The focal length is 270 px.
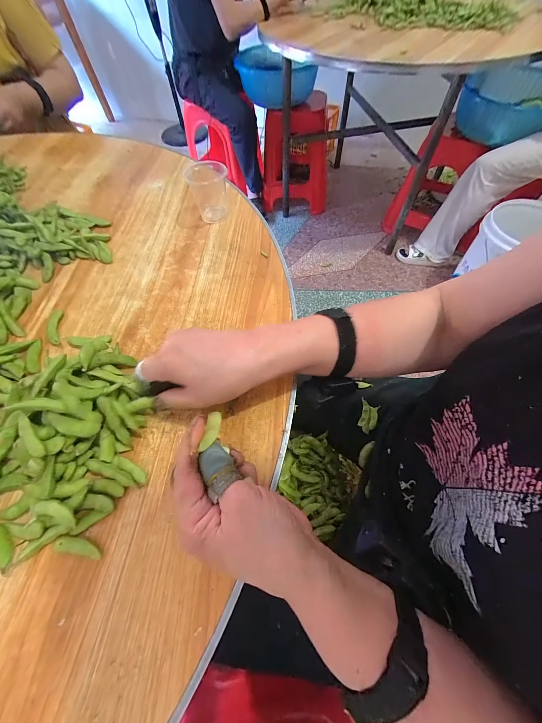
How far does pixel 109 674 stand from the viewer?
187 mm

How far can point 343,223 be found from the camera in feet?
5.010

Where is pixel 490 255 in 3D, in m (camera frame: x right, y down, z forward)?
(0.840, -0.407, 1.021)

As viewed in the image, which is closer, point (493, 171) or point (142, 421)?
point (142, 421)

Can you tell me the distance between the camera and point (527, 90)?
1.028 metres

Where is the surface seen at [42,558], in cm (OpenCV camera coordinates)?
(-19.2, 16.5, 22.3)

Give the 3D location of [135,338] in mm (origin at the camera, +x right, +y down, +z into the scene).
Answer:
(-169, -29, 333)

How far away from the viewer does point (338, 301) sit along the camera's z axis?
4.179 feet

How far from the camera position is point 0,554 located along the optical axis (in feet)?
0.706

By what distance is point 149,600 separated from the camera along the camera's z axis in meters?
0.208

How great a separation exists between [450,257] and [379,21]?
924 mm

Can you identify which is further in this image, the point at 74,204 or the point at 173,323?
the point at 74,204

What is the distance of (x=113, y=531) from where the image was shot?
23.2 centimetres

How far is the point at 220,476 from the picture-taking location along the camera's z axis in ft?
0.626

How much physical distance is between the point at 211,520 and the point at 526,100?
69.63 inches

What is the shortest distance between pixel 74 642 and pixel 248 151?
5.278 ft

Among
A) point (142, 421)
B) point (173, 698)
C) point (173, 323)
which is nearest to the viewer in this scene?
point (173, 698)

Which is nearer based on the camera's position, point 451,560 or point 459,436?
point 451,560

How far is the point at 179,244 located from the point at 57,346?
22.1cm

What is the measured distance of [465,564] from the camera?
0.184 meters

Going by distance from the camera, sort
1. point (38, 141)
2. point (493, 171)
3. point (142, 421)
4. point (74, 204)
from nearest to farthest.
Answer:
point (142, 421) → point (74, 204) → point (38, 141) → point (493, 171)

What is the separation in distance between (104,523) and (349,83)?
2006 mm

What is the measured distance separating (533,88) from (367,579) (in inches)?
68.56
